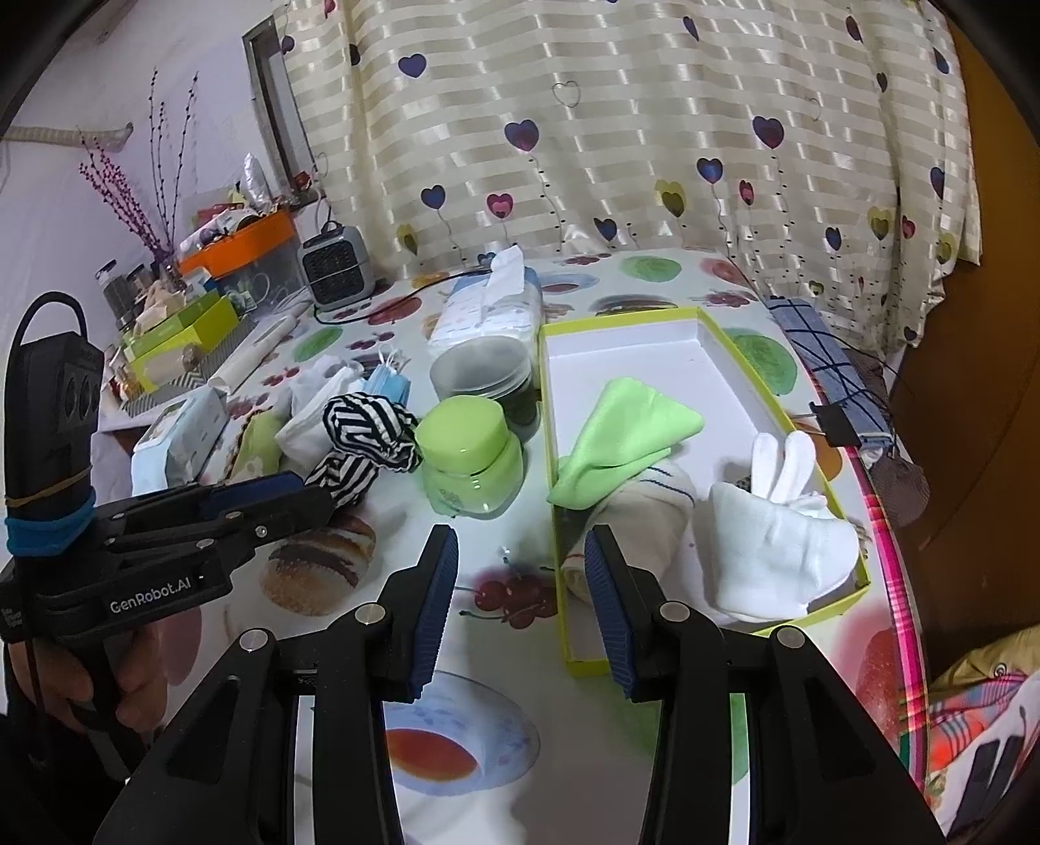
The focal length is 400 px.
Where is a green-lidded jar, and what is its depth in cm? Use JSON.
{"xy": [467, 444], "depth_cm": 20.8}
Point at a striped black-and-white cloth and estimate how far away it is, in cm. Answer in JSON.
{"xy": [370, 429], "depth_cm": 26.8}
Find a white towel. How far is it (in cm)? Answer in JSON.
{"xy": [648, 511], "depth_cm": 16.8}
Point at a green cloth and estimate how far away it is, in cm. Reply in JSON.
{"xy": [634, 426], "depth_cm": 18.4}
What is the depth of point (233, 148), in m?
0.58
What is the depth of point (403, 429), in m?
0.28
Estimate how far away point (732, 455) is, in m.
0.24
